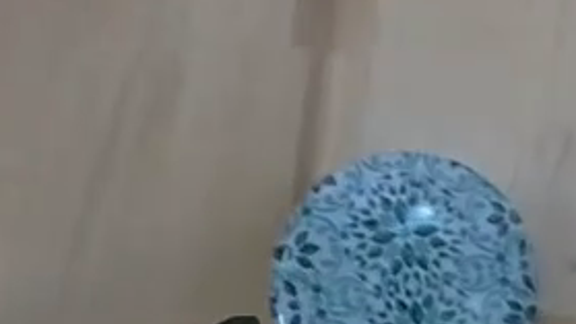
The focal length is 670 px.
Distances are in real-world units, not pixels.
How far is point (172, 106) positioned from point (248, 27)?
31 millimetres

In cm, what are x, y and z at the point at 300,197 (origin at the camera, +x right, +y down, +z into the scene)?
(0.4, 1.0, 19.2)

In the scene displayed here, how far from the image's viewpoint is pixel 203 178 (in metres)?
0.194

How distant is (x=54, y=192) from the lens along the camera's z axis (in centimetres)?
19.5

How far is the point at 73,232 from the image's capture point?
194 millimetres

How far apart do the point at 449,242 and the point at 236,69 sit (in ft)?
0.269

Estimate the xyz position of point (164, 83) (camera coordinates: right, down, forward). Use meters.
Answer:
(-0.033, -0.021, 0.197)

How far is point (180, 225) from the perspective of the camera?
0.632 feet

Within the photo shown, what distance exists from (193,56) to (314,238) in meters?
0.072

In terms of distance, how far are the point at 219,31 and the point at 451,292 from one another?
0.326 ft

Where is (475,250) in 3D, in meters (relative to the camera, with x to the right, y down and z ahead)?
(0.043, 0.020, 0.148)

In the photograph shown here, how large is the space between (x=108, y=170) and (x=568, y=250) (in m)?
0.133

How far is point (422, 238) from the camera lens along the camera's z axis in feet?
0.489

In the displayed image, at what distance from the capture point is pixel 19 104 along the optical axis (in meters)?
0.198

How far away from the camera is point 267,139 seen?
194mm

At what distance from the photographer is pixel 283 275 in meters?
0.152

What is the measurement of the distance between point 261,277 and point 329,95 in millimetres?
55

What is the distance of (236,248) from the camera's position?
0.191m
